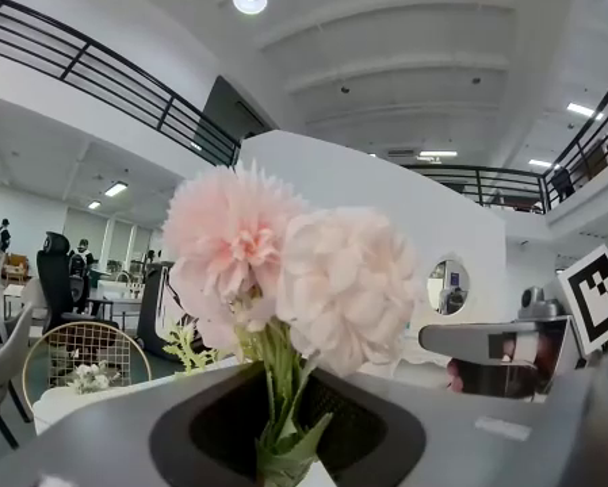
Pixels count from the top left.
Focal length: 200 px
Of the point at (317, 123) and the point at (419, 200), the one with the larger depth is the point at (317, 123).
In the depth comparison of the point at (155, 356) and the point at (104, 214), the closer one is the point at (155, 356).
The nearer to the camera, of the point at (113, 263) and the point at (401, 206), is the point at (401, 206).
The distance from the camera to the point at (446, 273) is 2.05 meters.
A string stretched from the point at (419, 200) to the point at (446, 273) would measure 0.91 meters.
